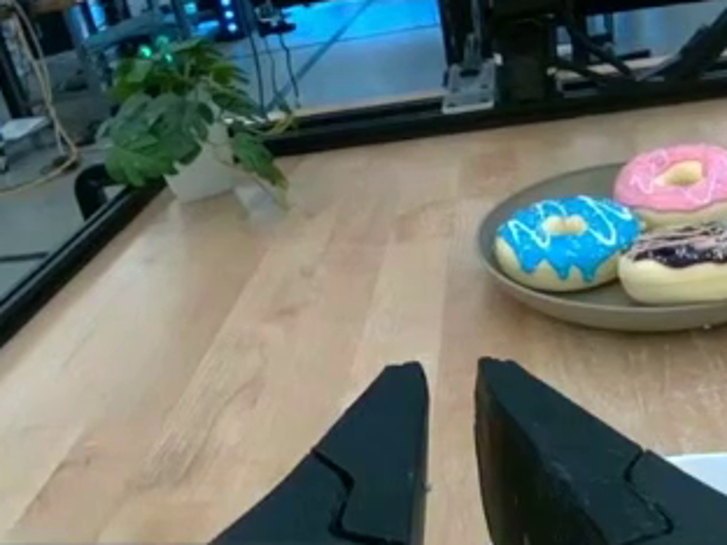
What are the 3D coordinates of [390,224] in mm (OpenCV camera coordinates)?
(20, -36, 563)

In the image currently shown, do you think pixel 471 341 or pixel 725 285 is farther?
pixel 471 341

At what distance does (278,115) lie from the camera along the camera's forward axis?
72.0 cm

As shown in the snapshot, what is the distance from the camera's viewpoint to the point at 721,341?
36.5cm

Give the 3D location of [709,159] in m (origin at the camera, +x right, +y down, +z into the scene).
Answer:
(0.210, -0.069, 0.451)

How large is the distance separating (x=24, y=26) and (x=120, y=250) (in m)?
3.538

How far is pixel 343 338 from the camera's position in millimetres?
437

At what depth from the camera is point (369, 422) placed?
8.3cm

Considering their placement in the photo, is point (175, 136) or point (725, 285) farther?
point (175, 136)

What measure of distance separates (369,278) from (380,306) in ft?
0.124

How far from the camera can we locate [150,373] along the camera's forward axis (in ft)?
1.458

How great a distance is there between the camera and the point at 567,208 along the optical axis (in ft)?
1.467

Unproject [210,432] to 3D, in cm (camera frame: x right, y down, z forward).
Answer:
(-7.7, 8.0, 38.3)

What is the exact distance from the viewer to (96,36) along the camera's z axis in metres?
4.012

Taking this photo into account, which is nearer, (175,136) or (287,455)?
(287,455)

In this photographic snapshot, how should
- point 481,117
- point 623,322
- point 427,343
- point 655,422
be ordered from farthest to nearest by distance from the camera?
point 481,117 > point 427,343 > point 623,322 > point 655,422

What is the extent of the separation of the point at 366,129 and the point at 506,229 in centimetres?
31.2

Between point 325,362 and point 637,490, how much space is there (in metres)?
0.357

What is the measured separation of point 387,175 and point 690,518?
0.602m

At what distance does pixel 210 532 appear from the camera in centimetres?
32.3

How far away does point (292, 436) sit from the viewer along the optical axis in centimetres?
36.9

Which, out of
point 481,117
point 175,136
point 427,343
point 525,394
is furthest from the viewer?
point 481,117
